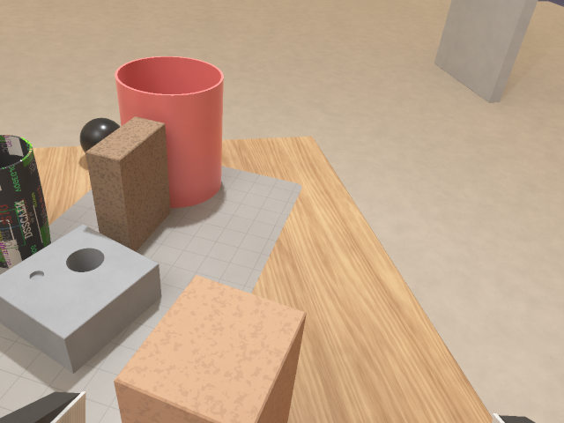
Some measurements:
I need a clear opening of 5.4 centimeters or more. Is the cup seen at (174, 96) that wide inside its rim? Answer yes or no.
Yes.
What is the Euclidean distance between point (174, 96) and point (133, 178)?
Approximately 8.1 centimeters.
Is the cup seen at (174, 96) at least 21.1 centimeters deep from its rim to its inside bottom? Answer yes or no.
No.
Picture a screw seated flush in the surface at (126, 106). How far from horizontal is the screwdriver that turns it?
Approximately 1°.
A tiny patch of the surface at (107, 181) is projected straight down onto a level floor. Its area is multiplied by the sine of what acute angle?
Approximately 0°.
